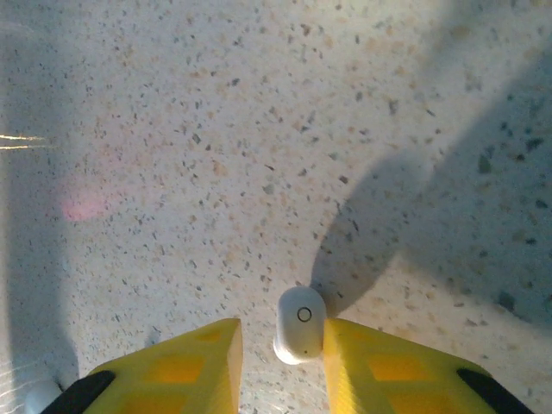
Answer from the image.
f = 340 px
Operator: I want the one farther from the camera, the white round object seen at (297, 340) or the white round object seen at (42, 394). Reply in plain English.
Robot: The white round object seen at (42, 394), I'd say.
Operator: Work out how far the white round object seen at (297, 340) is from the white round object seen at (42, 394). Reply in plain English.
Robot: Straight line: 26.3 centimeters.
